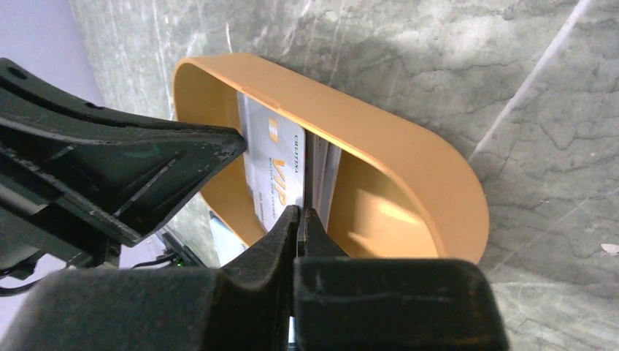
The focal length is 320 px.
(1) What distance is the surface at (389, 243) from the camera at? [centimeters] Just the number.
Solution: 15.8
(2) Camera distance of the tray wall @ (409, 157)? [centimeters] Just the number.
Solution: 10.1
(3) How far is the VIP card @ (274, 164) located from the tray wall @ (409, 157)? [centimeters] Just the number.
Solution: 8.0
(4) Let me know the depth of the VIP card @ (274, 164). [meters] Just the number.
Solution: 0.162
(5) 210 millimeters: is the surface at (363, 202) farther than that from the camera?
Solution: no
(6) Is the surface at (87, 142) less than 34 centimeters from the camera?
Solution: yes
